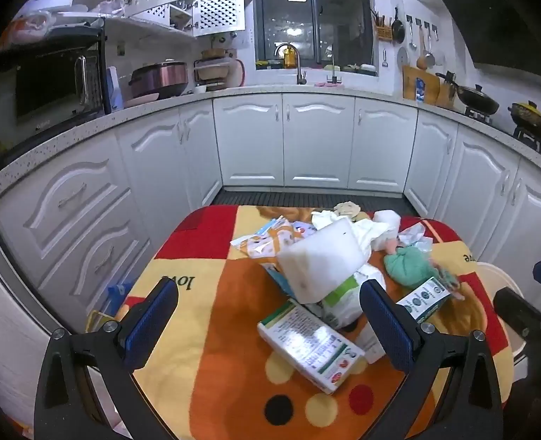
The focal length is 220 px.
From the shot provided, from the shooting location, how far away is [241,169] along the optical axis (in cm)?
151.9

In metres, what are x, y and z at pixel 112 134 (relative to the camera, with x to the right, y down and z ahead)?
(-0.469, -0.255, 0.479)

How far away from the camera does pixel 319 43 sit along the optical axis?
1313 mm

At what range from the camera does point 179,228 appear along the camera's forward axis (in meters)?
0.357

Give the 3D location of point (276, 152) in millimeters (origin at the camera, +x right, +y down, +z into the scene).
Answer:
(41, -452, 1400)

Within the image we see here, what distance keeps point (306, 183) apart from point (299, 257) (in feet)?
4.446

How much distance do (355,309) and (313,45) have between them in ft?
6.333

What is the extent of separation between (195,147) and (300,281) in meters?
1.051

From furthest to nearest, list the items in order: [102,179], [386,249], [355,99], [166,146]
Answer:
[355,99]
[166,146]
[102,179]
[386,249]

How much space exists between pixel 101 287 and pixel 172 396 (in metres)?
0.483

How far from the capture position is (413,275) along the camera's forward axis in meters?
0.211

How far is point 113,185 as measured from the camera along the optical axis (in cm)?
51.1

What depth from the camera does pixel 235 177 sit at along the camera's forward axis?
150.7 cm

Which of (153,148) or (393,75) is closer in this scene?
(153,148)

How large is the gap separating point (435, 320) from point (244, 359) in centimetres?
21.5

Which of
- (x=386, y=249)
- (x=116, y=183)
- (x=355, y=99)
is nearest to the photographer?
(x=386, y=249)

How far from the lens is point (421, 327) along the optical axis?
2.43 inches

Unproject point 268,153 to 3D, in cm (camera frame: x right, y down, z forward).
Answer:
(-1.5, -44.9, 141.6)

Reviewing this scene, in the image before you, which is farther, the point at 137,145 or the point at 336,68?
the point at 336,68

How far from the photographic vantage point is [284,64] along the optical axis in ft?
4.694

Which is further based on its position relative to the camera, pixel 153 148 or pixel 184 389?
pixel 153 148

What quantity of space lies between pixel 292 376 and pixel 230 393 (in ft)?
0.197

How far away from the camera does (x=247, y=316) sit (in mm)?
221
